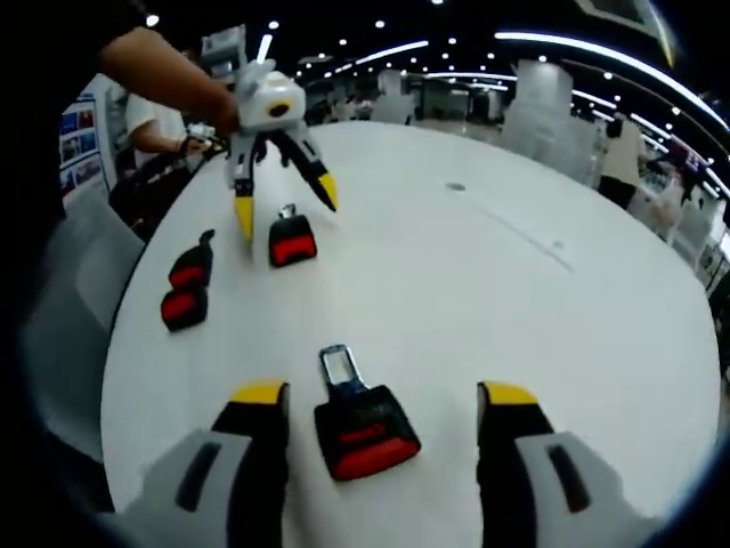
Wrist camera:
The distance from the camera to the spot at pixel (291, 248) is 233 millimeters.
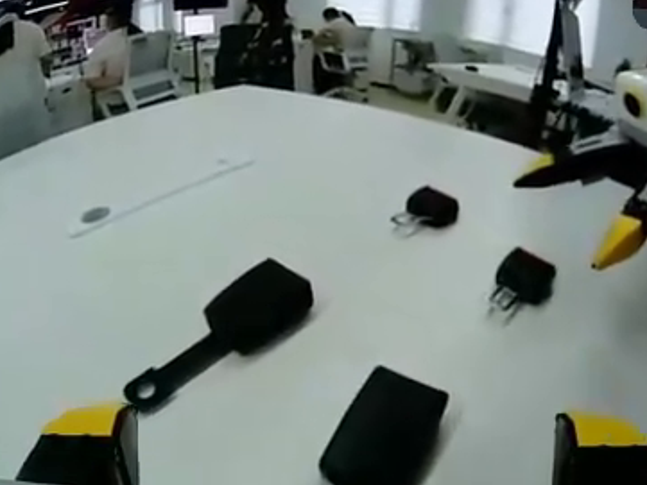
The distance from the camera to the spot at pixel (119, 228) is 411 millimeters.
